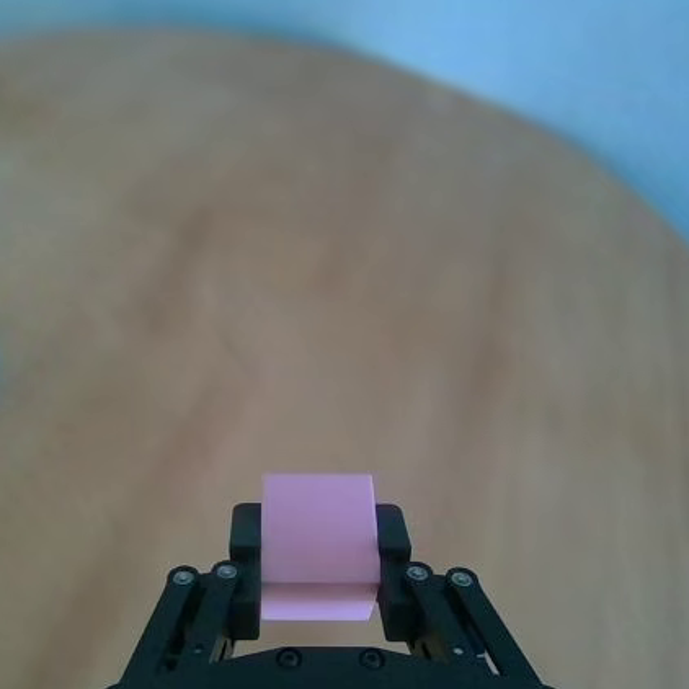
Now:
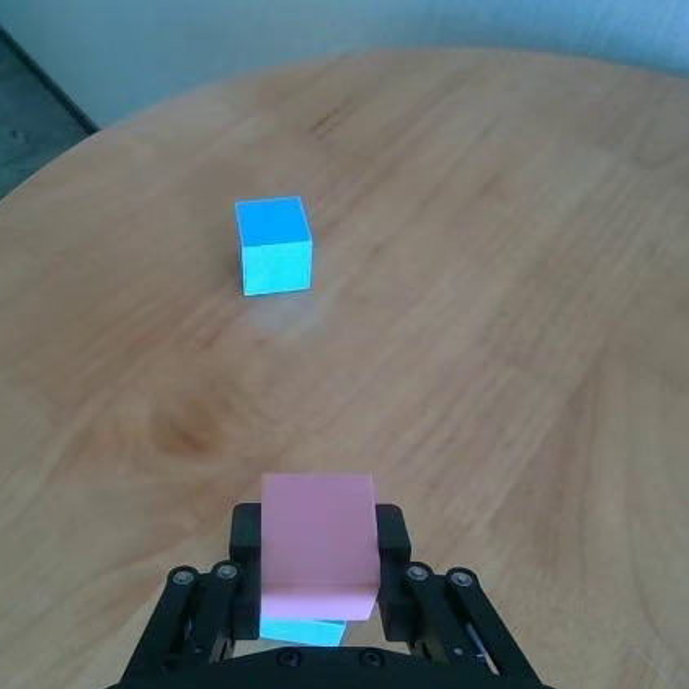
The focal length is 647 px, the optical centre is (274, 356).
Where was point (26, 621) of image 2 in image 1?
out of view
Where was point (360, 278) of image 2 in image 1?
[17, 180]
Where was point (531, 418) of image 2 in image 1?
[151, 250]
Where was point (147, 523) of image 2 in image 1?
out of view
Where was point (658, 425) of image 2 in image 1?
[248, 243]
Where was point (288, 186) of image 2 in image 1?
out of view
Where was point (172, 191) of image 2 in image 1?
out of view
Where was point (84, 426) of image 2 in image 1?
out of view
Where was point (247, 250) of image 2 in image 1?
out of view
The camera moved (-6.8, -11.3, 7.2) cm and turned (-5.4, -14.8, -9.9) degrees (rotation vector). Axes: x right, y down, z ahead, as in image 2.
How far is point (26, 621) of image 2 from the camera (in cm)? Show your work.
Match in image 1: out of view, so can't triangulate
Depth ≈ 21.1 cm
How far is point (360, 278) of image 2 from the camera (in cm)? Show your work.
Match in image 1: (17, 180)
Lens distortion: small
Without the rotation = (17, 180) rotated by (5.4, 14.8, 9.9) degrees = (228, 98)
Parallax in y = 98 - 278 = -180 px
Pixels from centre = 98 - 356 = -258 px
Depth = (focal length · move down - pixels from centre · move ahead) / parallax = (647 · (-11.3) - (-258) · 7.2) / (-180) = (-7311.1 - (-1857.6)) / (-180) = -5453.5 / (-180) = 30.3 cm
